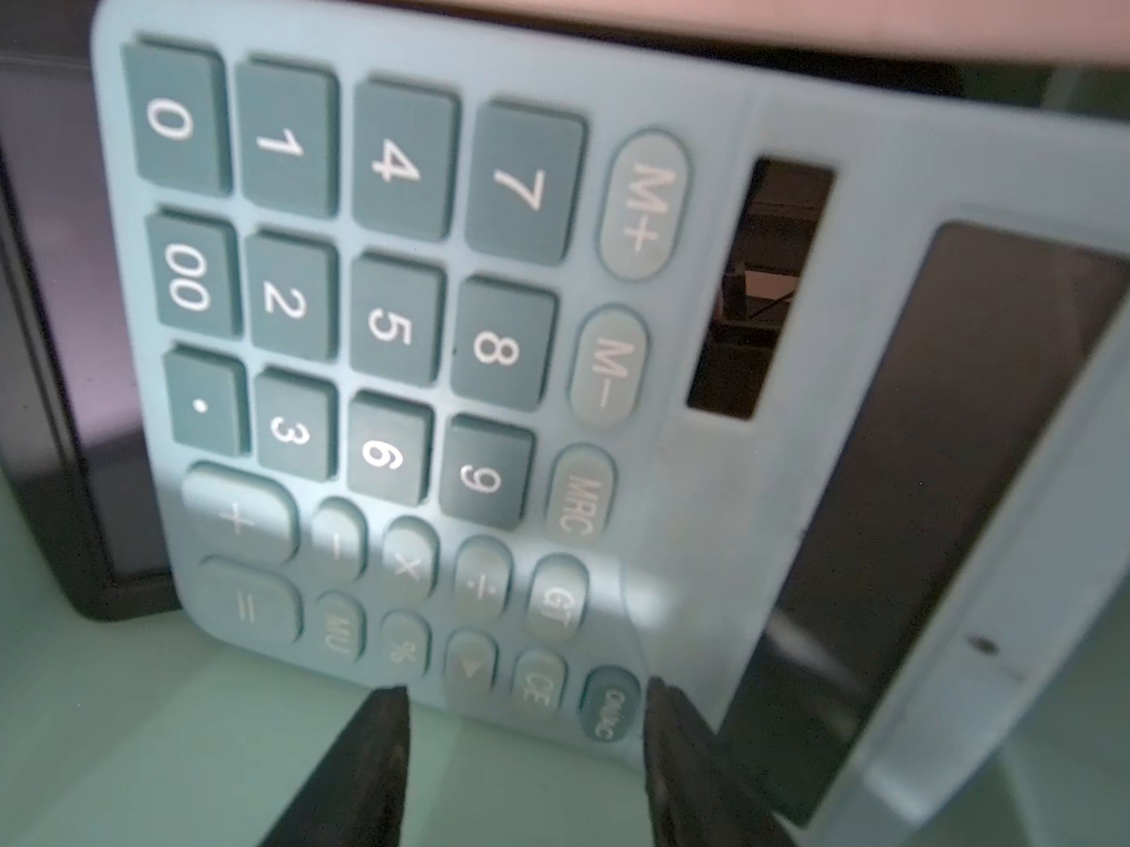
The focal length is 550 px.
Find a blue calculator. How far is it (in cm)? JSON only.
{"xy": [424, 342], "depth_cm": 8.4}
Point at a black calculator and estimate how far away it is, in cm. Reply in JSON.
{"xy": [27, 342], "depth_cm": 10.2}
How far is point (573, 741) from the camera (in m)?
0.114
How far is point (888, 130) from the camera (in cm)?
6.2
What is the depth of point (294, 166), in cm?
7.7
